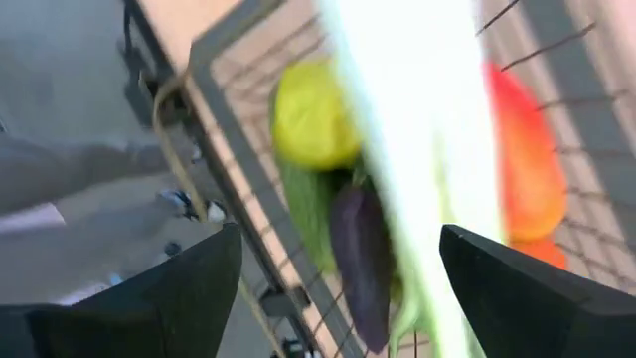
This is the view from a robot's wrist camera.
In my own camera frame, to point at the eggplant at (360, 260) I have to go down.
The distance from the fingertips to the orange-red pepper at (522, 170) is 11.4 centimeters.
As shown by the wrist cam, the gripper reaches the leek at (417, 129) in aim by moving up.
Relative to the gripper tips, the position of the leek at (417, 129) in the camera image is higher.
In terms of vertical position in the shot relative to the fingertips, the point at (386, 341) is further down.
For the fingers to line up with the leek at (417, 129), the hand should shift 2.8 centimeters right.
